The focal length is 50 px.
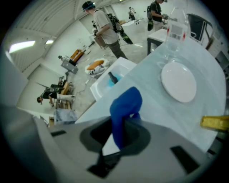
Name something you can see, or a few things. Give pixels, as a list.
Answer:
- white plate [177, 83]
- blue cloth [124, 107]
- clear bottle [175, 34]

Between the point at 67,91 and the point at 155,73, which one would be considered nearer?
the point at 155,73

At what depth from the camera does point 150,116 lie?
0.138 m

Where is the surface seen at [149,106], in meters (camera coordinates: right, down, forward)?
(0.102, 0.052, 0.148)

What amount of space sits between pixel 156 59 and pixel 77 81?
3.140m

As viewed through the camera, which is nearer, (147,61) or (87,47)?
(147,61)

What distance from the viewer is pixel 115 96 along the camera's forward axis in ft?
0.667

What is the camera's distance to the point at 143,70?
19.0cm

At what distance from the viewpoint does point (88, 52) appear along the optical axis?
3.233m

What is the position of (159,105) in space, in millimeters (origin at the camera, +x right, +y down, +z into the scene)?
(133, 50, 136)

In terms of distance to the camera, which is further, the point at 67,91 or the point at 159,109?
the point at 67,91

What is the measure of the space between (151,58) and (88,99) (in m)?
1.949

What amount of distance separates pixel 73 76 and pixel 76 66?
0.896 metres

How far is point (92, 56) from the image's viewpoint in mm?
2750

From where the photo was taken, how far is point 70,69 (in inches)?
100.76

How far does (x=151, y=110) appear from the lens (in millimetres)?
141

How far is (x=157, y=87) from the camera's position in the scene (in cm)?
15.2

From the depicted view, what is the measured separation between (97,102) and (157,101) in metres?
0.230
